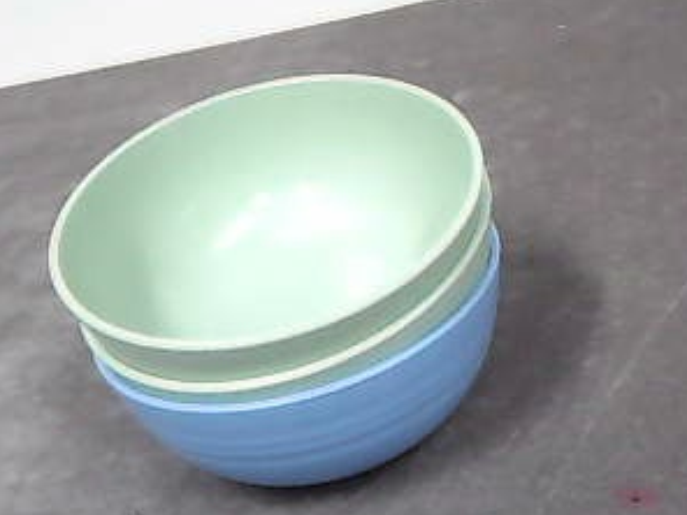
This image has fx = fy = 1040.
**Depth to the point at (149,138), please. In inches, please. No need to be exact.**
14

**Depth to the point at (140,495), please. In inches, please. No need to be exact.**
14

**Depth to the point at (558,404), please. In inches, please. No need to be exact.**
13

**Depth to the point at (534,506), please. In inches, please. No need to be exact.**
12

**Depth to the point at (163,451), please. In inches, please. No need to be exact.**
15

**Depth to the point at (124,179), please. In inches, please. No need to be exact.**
14

